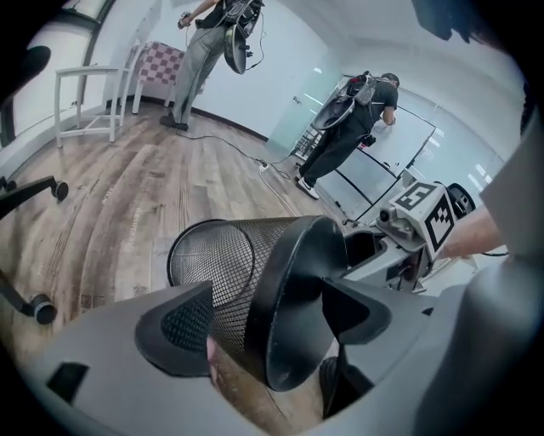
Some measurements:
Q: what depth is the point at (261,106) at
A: 1916 mm.
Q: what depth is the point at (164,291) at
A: 64 mm.
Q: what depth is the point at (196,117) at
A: 1480 mm.
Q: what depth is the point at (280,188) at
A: 1070 mm.
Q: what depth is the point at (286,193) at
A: 1052 mm.
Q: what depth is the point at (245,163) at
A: 1067 mm.
